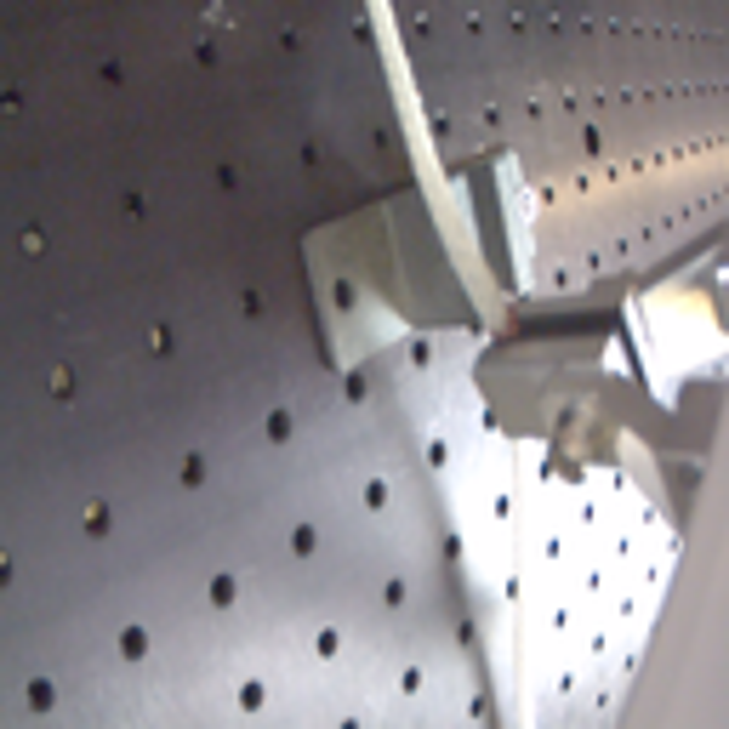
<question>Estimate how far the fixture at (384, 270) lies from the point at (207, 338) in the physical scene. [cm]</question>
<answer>5.2</answer>
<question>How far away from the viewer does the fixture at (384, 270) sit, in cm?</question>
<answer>16.7</answer>
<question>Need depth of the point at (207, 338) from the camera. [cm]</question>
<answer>14.1</answer>
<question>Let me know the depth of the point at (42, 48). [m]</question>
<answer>0.115</answer>
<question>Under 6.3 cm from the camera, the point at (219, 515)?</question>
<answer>No.</answer>
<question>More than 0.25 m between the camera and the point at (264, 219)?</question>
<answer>No.</answer>
